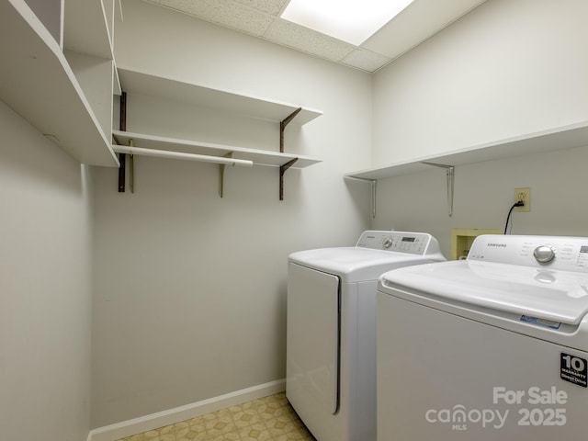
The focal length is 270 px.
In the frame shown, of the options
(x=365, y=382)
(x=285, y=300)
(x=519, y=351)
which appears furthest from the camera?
(x=285, y=300)

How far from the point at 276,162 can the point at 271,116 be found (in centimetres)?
33

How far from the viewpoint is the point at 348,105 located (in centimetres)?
233

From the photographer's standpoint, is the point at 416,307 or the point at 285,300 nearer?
the point at 416,307

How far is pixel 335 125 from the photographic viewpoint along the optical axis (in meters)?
2.27

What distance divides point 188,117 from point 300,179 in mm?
881

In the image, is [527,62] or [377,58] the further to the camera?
[377,58]

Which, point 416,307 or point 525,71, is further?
point 525,71

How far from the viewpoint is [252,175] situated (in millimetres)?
1925

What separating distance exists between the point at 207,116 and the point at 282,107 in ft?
1.63

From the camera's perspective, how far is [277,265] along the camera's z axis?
6.61ft

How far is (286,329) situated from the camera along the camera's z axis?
2.05 metres

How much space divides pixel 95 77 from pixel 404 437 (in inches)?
68.1

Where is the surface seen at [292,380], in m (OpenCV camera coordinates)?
(-0.01, 1.01, 1.72)

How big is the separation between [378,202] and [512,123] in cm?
107

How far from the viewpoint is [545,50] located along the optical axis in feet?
4.45

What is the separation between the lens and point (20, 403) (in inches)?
26.3

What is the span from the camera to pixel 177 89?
1550 mm

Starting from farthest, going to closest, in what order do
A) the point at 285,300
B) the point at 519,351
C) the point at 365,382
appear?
the point at 285,300, the point at 365,382, the point at 519,351

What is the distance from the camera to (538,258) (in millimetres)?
1064

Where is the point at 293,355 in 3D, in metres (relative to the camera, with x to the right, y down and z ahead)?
(0.00, 0.84, 1.71)

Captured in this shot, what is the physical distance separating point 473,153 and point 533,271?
0.69 m

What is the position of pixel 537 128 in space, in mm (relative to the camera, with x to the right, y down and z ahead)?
(1227, -466, 1384)
